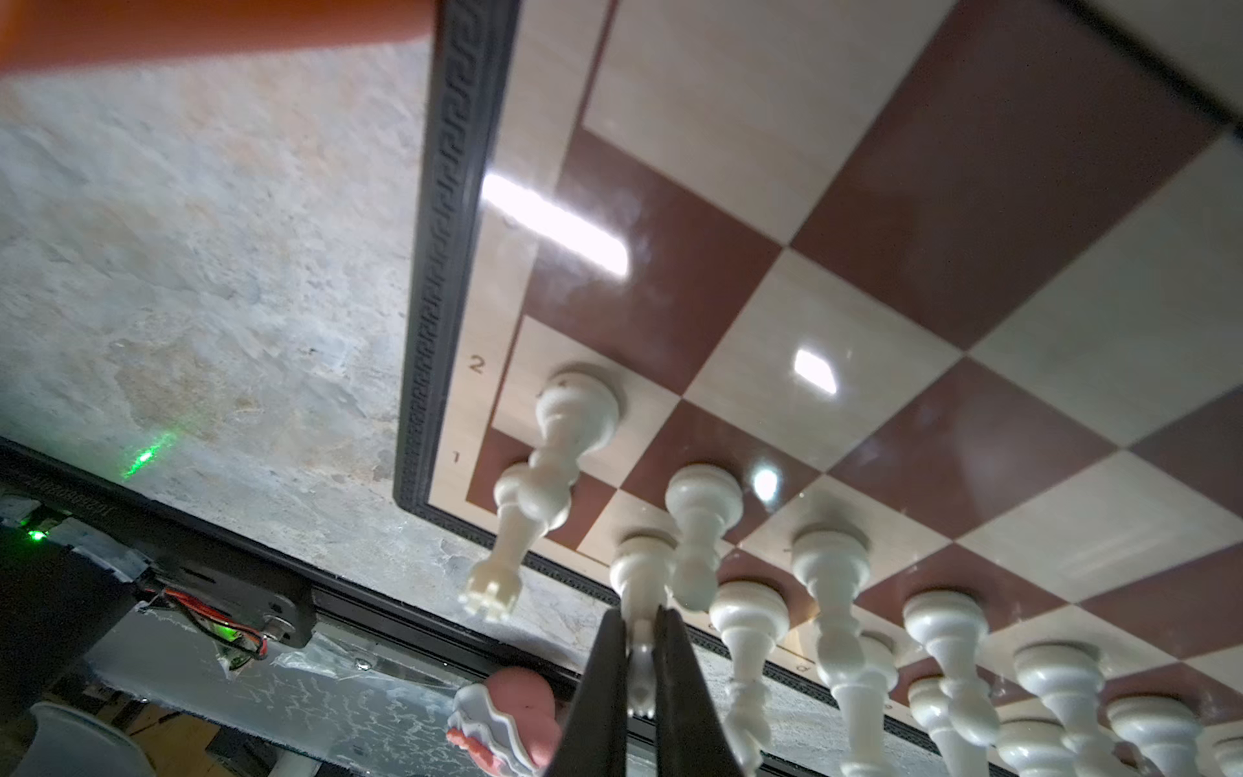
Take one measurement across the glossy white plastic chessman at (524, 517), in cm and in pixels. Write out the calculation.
Physical span: about 4.8 cm
Opposite edges: (477, 612), (594, 378)
Span in pixels = sqrt((594 - 477)^2 + (612 - 378)^2) = 262 px
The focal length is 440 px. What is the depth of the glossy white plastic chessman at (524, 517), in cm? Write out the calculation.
Depth = focal length * physical span / span in pixels = 440 * 4.8 / 262 = 8.1 cm
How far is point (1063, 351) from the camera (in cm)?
6.1
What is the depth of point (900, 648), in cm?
11.6
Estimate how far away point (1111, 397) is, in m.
0.064
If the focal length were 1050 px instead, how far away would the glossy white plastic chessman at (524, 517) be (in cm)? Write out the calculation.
Depth = focal length * physical span / span in pixels = 1050 * 4.8 / 262 = 19.2 cm
